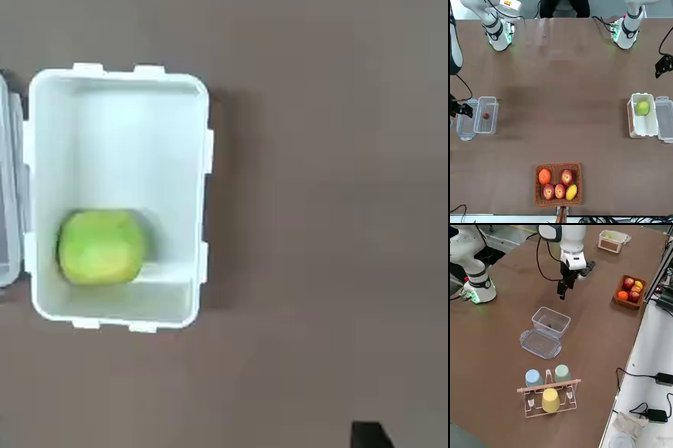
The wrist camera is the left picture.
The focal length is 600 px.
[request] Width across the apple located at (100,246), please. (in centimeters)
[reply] 7.9 centimeters
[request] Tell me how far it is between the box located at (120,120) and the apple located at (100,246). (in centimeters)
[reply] 13.5 centimeters
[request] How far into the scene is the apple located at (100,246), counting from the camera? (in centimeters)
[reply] 53.8 centimeters
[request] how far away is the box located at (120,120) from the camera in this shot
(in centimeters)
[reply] 59.1 centimeters
